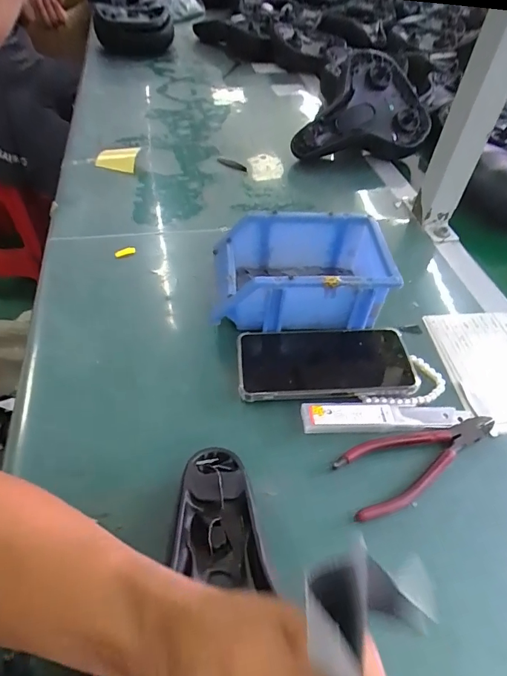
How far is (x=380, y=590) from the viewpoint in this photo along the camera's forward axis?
169mm

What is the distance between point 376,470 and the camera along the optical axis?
13.89 inches

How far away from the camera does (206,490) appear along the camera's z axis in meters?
0.292

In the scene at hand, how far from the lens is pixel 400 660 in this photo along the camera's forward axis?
27.6 centimetres

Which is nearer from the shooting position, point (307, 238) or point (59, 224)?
point (307, 238)

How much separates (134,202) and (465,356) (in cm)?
48.3

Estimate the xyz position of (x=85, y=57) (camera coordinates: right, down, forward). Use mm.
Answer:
(-461, -769, 1168)

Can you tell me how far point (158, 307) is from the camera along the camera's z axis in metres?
0.466

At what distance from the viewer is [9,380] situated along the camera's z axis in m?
0.860

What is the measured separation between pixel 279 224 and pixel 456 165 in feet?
0.871

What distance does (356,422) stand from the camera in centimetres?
37.4

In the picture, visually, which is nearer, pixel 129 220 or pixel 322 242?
pixel 322 242

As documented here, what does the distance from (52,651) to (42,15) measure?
1462 millimetres

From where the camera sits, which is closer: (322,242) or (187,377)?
(187,377)

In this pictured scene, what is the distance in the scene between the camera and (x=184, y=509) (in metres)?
0.283

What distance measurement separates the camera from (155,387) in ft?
1.311

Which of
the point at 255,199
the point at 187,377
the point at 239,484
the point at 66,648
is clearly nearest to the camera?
the point at 66,648

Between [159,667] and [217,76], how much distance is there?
1.218m

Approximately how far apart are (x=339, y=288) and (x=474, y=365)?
166 mm

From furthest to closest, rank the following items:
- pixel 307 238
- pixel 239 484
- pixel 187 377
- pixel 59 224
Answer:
pixel 59 224
pixel 307 238
pixel 187 377
pixel 239 484

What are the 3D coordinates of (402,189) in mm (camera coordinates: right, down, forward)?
(270, -270, 777)

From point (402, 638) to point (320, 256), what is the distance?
383mm

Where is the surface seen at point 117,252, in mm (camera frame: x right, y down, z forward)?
(-169, -106, 530)
